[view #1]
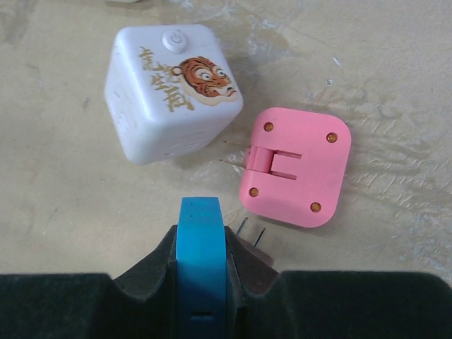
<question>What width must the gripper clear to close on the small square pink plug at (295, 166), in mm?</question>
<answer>55 mm.</answer>
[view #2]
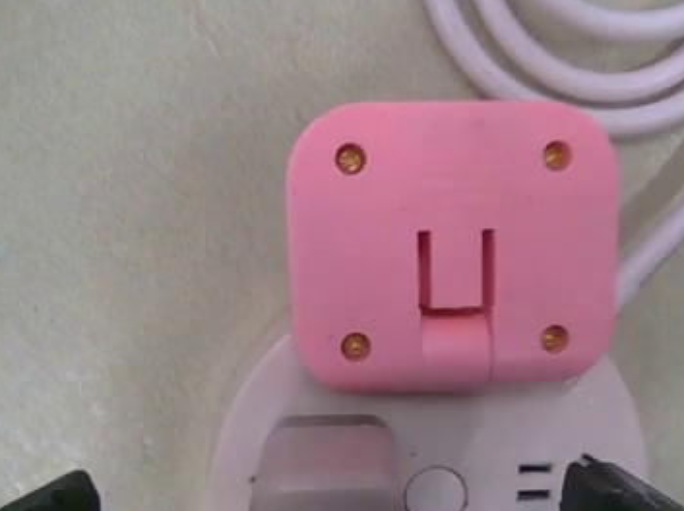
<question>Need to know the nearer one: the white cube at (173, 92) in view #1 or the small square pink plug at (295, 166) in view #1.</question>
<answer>The white cube.</answer>
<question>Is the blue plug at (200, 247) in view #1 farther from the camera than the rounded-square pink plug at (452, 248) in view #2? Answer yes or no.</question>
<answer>No.</answer>
